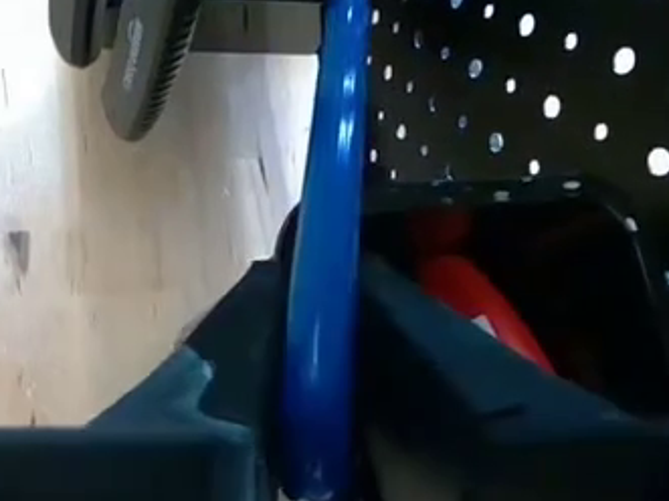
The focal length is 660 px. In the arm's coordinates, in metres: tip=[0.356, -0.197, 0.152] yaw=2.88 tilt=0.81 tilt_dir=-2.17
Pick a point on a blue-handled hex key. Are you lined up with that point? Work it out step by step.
Blue-handled hex key: pixel (330, 174)
Where the gripper would land if lowered straight down: (150, 378)
Error right in the image ~ -0.007 m, after correcting for the viewing angle (in raw pixels, the point is right of the landing spot)
Error up in the image ~ 0.013 m
Image right, in the arm's axes = (cos(yaw), sin(yaw)) = (cos(2.88), sin(2.88)) = (-0.966, 0.259)
Image up, in the arm's axes = (-sin(yaw), cos(yaw)) = (-0.259, -0.966)
Move = error right * image right + error up * image up = -0.007 * (-0.966, 0.259) + 0.013 * (-0.259, -0.966) = (0.003, -0.014) m
New position = tip + move = (0.356, -0.197) + (0.003, -0.014) = (0.359, -0.211) m
Distance to move = sqrt(0.003**2 + (-0.014)**2) = 0.014 m
Lined up (within 0.02 m)? 0.014 < 0.02, so yes
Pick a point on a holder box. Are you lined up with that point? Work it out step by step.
Holder box: pixel (550, 295)
Where the gripper would land if lowered straight down: (150, 378)
Error right in the image ~ 0.064 m
Error up in the image ~ 0.007 m
Image right, in the arm's axes = (cos(yaw), sin(yaw)) = (cos(2.88), sin(2.88)) = (-0.966, 0.259)
Image up, in the arm's axes = (-sin(yaw), cos(yaw)) = (-0.259, -0.966)
Move = error right * image right + error up * image up = 0.064 * (-0.966, 0.259) + 0.007 * (-0.259, -0.966) = (-0.064, 0.010) m
New position = tip + move = (0.356, -0.197) + (-0.064, 0.010) = (0.292, -0.187) m
Distance to move = sqrt((-0.064)**2 + 0.010**2) = 0.065 m
Lined up (within 0.02 m)? 0.065 >= 0.02, so no
